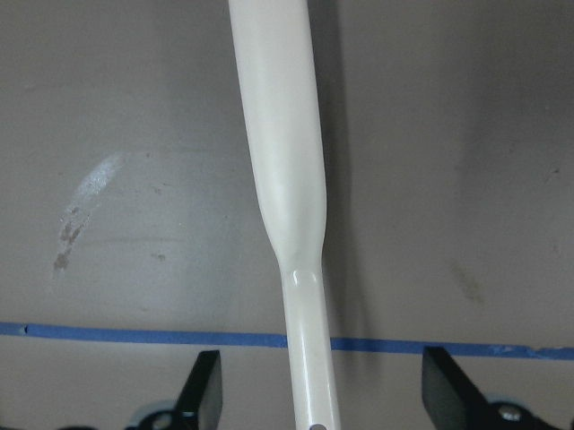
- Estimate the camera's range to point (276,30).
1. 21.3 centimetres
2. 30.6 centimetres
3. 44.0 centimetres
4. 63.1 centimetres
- 1
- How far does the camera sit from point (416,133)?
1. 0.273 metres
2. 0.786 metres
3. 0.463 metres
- 1
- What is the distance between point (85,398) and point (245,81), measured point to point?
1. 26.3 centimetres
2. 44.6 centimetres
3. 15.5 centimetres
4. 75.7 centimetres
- 1
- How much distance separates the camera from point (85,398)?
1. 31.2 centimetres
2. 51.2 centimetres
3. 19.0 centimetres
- 1
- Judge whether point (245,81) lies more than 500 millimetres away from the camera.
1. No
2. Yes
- 1
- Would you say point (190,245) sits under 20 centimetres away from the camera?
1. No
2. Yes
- 1
